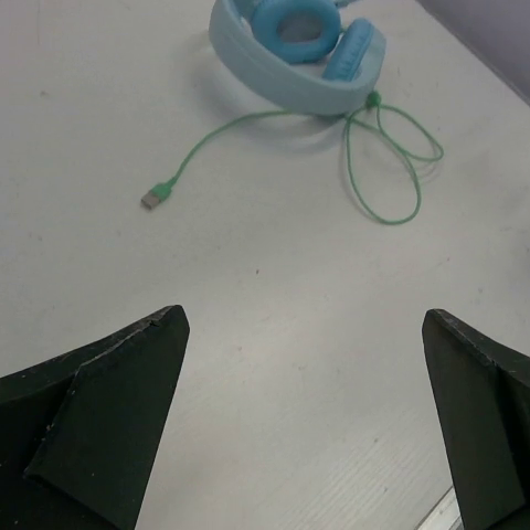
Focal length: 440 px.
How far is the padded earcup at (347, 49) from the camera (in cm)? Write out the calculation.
Actual size ≈ 3.0 cm
Endpoints: (338, 45), (362, 57)
Size in pixels = √((362 − 338)² + (57 − 45)²) = 27 px
Distance = focal length × actual size ÷ size in pixels = 440 × 3.0 ÷ 27 = 48.9 cm
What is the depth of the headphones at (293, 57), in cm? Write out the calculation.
Actual size ≈ 17.8 cm
Endpoints: (220, 57), (383, 57)
Size in pixels = 383 − 220 = 163 px
Distance = focal length × actual size ÷ size in pixels = 440 × 17.8 ÷ 163 = 48.0 cm
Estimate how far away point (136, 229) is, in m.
0.388
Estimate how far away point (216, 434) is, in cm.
33.2
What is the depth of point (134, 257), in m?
0.376
